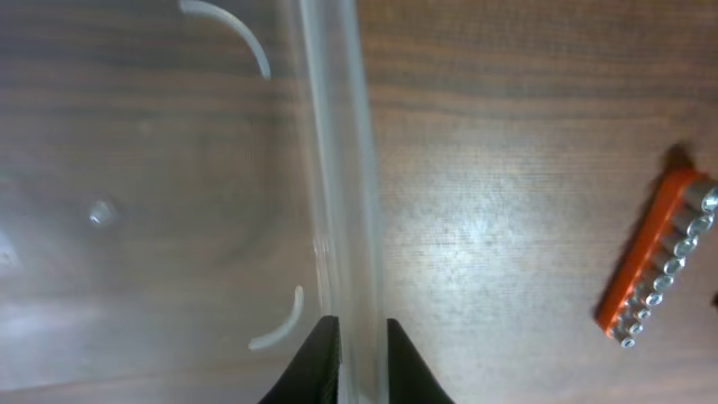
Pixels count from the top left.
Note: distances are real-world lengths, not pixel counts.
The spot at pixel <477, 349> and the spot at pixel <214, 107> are 22.4 centimetres apart.
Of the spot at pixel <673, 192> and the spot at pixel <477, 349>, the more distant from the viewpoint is the spot at pixel <477, 349>.
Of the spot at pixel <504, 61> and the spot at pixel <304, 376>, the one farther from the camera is the spot at pixel <504, 61>.
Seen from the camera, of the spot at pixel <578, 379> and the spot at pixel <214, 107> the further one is the spot at pixel <578, 379>.
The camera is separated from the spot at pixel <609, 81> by 16.8 centimetres.
